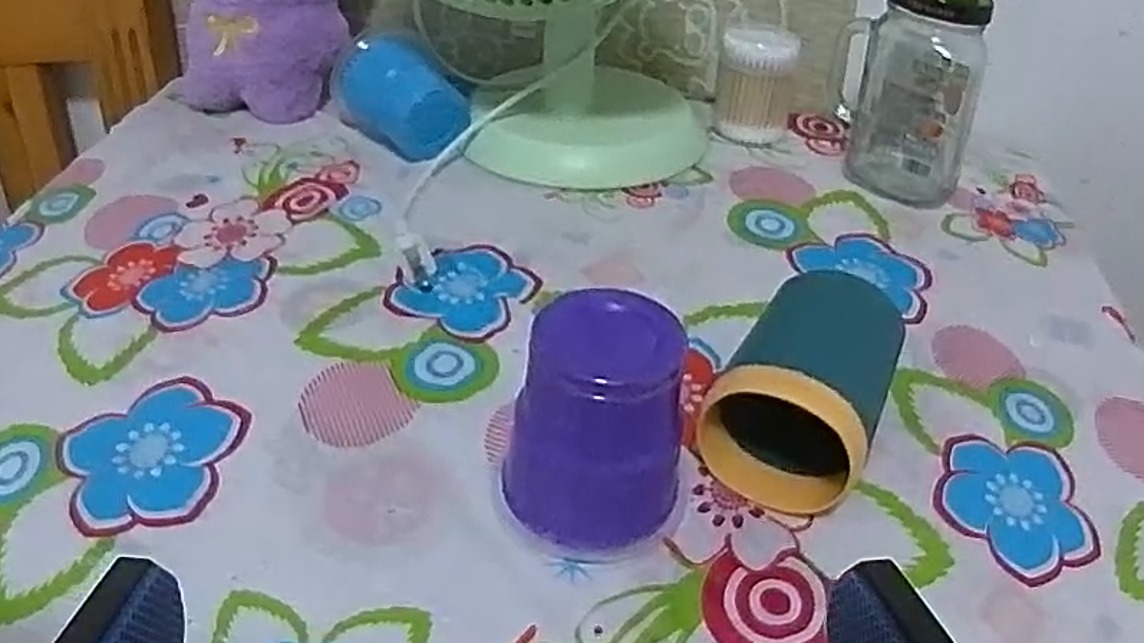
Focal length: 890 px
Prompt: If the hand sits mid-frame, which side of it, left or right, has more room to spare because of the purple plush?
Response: Right.

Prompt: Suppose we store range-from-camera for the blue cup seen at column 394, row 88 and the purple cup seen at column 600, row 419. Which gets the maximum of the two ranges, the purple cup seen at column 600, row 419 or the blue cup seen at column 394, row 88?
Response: The blue cup.

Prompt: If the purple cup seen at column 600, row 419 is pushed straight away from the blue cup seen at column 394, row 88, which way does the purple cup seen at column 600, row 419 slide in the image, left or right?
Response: Right.

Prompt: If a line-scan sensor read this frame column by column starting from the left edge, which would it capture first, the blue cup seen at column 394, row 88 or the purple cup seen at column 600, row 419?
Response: The blue cup.

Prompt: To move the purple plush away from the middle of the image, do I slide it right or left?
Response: Left.

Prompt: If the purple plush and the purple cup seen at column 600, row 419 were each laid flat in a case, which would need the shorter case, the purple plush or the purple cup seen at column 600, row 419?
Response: The purple cup.

